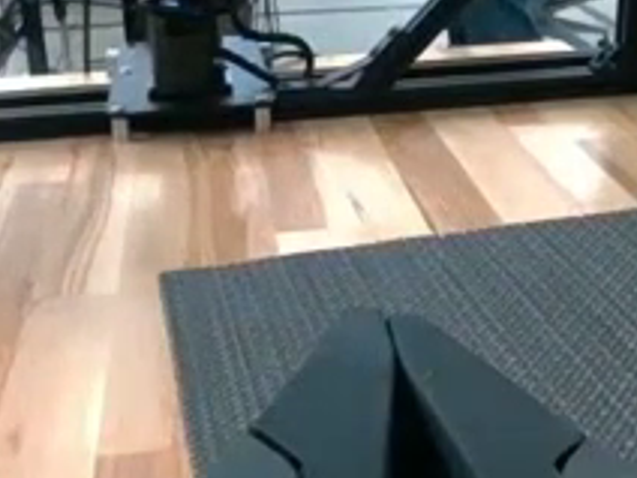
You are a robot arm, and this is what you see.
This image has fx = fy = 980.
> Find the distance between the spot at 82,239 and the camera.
0.580 meters
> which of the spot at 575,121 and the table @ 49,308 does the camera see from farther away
the spot at 575,121
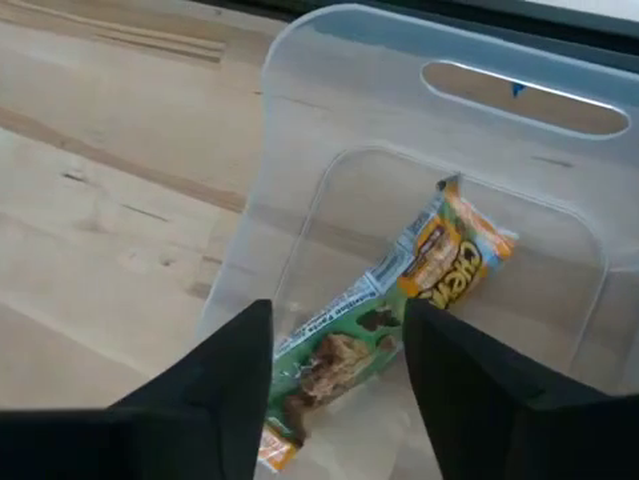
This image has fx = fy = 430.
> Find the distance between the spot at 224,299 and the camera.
0.202 meters
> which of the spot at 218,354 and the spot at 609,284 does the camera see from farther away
the spot at 609,284
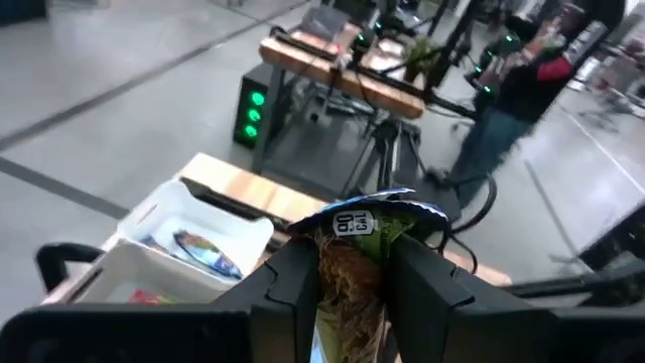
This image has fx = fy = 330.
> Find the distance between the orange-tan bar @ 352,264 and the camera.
0.089 meters
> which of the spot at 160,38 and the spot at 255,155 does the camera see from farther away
the spot at 160,38
